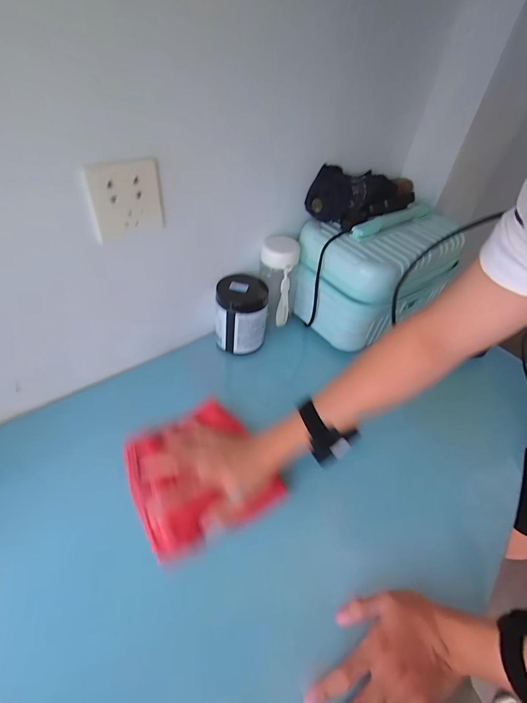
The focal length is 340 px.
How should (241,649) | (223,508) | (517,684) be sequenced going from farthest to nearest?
1. (241,649)
2. (223,508)
3. (517,684)

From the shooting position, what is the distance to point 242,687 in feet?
1.434

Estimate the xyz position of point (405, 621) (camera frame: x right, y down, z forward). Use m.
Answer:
(0.146, 0.276, 0.352)

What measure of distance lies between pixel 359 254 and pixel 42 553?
658mm

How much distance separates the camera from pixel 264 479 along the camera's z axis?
438 mm

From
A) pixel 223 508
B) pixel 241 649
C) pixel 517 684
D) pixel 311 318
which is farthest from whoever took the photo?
pixel 311 318

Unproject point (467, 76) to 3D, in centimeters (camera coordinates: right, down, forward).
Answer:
(37.8, -51.0, 63.9)

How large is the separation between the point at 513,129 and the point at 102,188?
2.428ft

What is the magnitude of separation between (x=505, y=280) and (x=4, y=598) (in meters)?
0.697

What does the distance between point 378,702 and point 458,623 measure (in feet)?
0.339

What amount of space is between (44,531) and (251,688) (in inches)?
14.27

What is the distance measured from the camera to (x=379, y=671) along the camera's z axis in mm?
327

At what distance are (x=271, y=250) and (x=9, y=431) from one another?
49.3 centimetres

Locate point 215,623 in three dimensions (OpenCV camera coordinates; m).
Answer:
(-0.070, 0.395, 0.500)

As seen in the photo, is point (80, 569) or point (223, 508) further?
point (80, 569)

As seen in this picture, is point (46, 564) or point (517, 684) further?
point (46, 564)

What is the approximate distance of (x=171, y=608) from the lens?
0.512 m

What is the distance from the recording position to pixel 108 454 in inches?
22.92

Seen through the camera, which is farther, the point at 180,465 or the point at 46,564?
the point at 46,564

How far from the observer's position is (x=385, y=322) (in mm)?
604

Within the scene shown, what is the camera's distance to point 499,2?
1.839 feet

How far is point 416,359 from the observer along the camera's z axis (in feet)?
1.217

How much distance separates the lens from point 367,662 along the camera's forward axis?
33.5 cm
